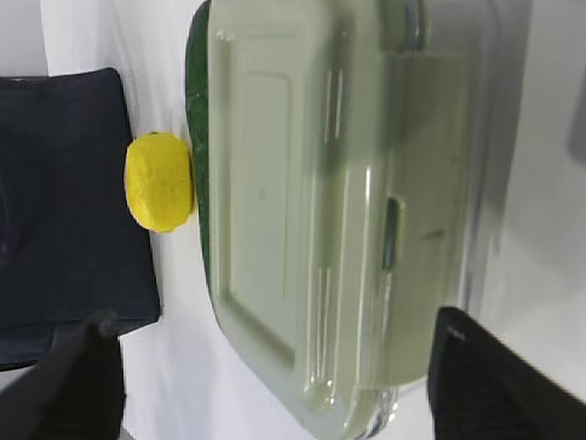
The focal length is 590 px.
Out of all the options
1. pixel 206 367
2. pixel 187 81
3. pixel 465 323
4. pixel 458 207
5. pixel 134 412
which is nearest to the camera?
pixel 465 323

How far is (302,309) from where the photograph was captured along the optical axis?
6.69 inches

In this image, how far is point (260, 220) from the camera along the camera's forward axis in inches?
7.43

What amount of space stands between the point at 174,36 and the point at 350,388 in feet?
1.00

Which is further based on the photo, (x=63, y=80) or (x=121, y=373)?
(x=63, y=80)

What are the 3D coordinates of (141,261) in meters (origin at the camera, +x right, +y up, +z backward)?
(-0.129, -0.035, -0.500)

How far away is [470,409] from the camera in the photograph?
0.10 meters

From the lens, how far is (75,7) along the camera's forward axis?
2.195ft

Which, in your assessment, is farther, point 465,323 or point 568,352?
point 568,352

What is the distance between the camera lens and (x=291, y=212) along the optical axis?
6.70 inches

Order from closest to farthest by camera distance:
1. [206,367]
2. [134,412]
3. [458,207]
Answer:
[458,207], [206,367], [134,412]

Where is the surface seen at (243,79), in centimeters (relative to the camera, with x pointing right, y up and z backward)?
(-1.5, 4.4, -18.7)

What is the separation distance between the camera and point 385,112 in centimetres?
13.8

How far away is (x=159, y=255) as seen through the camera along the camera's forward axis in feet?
1.62

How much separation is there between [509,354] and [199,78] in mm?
213

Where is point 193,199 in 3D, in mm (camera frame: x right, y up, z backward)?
(-68, 14, -404)

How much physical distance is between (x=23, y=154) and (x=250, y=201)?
12.89 inches

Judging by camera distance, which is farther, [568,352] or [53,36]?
[53,36]

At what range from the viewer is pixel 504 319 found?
182 mm

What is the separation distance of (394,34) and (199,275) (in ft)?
1.00

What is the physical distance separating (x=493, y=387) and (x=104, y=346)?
6.5 cm

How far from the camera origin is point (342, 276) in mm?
155

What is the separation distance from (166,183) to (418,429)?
0.23m
